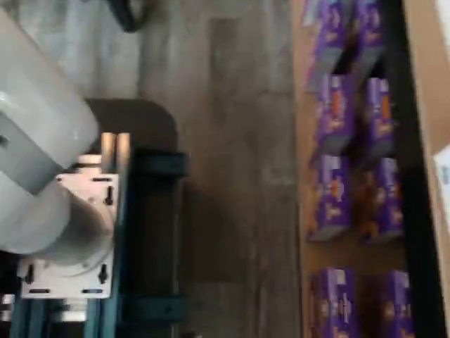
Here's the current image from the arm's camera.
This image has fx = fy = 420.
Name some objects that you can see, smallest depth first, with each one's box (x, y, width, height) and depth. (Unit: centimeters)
purple box: [309, 268, 50, 70]; 74.0 cm
purple box: [380, 270, 35, 68]; 74.9 cm
purple box: [309, 155, 42, 86]; 79.9 cm
purple box: [363, 158, 41, 86]; 81.5 cm
purple box: [316, 75, 39, 81]; 85.5 cm
purple box: [361, 78, 33, 89]; 85.6 cm
purple box: [305, 0, 48, 93]; 90.5 cm
purple box: [352, 0, 32, 87]; 90.9 cm

